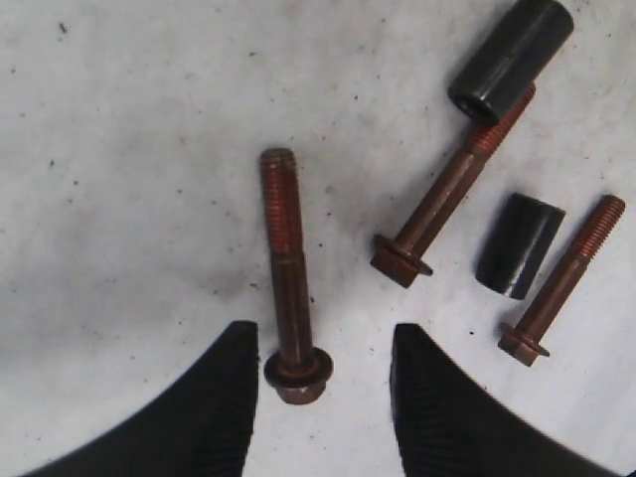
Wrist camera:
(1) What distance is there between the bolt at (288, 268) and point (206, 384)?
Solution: 4.8 cm
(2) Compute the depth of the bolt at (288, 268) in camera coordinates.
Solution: 13.0 cm
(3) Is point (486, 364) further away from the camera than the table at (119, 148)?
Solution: yes
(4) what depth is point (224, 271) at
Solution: 13.1 cm
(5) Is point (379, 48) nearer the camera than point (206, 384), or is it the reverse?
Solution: point (206, 384)
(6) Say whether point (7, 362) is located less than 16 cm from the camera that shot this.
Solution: yes
